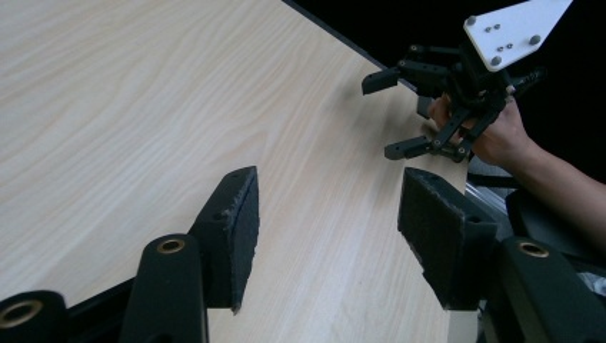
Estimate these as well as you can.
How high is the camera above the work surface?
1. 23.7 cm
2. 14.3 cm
1. 23.7 cm
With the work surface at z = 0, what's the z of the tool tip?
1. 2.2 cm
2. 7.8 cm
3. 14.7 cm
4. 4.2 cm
3. 14.7 cm
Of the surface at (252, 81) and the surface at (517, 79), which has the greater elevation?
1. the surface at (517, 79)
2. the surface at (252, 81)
1. the surface at (517, 79)
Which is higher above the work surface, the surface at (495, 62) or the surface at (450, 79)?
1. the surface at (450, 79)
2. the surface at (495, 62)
2. the surface at (495, 62)
